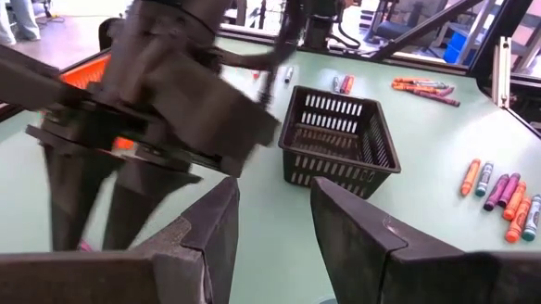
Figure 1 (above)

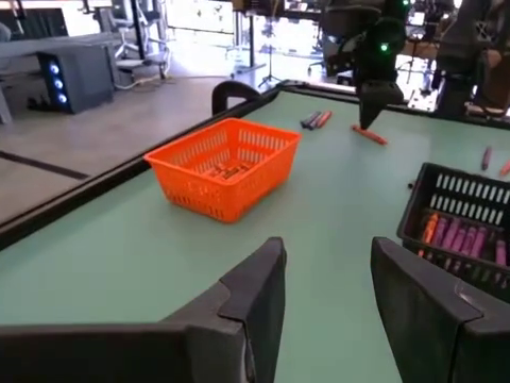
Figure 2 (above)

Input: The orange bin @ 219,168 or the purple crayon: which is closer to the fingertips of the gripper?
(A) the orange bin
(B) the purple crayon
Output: B
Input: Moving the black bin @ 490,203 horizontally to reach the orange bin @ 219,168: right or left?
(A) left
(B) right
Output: A
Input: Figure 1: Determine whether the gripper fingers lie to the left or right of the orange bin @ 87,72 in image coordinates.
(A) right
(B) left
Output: A
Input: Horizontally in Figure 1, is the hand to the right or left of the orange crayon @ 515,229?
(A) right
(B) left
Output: B
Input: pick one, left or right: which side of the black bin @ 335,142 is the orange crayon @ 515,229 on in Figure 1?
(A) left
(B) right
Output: B
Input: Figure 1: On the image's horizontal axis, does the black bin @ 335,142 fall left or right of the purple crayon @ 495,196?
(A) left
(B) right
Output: A
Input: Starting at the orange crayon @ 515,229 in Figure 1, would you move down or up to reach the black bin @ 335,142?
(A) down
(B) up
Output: B
